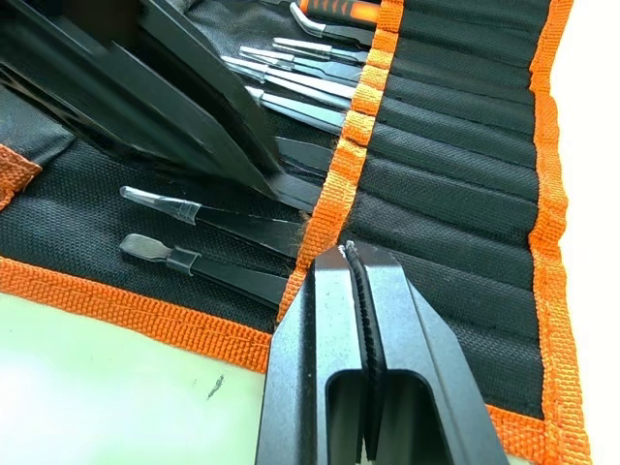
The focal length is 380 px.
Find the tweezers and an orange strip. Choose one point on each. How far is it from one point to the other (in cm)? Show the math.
Tweezers: pixel (263, 288), depth ≈ 10.3 cm
Orange strip: pixel (17, 171), depth ≈ 11.6 cm
Gap in the image plane ≈ 8.5 cm
Depth gap = 11.6 − 10.3 = 1.3 cm
Distance = √(gap in the image plane² + depth gap²) = √(8.5² + 1.3²) = 8.6 cm
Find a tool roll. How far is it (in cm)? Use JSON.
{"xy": [442, 178], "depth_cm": 12.3}
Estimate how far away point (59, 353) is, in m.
0.097
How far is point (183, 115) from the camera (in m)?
0.094
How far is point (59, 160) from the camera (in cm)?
12.1
